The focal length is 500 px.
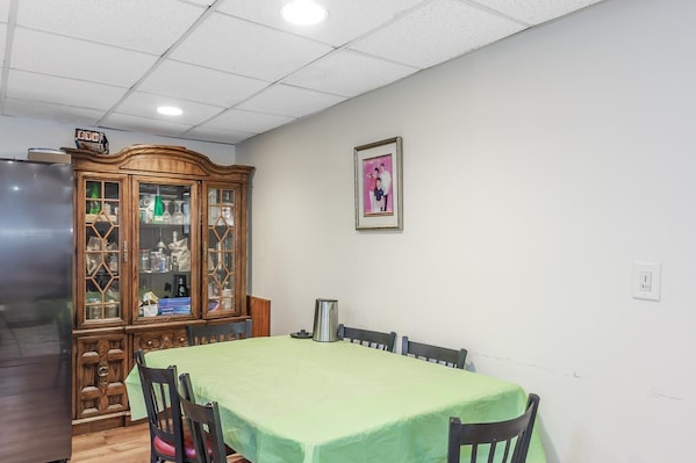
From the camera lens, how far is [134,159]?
374 cm

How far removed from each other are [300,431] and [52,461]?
2431 mm

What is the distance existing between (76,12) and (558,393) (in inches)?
95.3

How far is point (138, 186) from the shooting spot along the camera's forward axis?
149 inches

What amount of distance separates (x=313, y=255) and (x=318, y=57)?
1.54 metres

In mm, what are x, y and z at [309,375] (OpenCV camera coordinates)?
(-169, 633, 2180)

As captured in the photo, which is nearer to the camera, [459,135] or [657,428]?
[657,428]

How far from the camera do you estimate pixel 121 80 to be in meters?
2.73

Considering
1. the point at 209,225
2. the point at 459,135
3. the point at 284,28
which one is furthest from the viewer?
the point at 209,225

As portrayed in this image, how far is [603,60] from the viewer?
6.22 feet

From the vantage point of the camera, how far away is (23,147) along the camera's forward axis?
3596 mm

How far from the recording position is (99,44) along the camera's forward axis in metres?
2.22

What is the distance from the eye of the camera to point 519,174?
2.18 metres

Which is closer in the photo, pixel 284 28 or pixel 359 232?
pixel 284 28

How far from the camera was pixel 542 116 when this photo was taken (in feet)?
6.90

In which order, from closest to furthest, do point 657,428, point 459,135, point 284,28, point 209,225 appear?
point 657,428
point 284,28
point 459,135
point 209,225

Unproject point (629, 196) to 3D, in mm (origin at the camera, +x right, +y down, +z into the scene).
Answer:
(1009, -125, 1805)

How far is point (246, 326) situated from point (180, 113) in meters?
1.55

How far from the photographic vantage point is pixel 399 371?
7.26 feet

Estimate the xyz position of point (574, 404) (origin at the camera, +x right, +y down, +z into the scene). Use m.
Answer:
(0.88, 0.68, 1.96)

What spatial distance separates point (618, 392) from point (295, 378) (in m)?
1.25

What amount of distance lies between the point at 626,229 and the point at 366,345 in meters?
1.63

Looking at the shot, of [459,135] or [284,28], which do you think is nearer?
[284,28]
